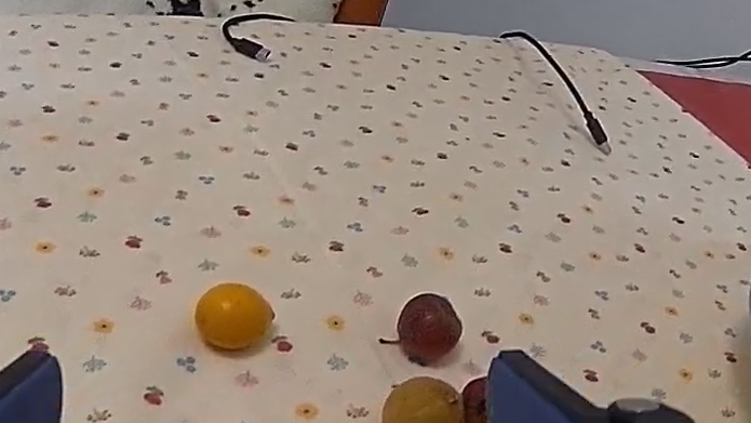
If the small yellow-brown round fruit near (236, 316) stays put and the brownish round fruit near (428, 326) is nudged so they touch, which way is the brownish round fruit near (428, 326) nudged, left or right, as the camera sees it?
Left
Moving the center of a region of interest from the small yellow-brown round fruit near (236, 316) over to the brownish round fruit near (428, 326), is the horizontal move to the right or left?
Right
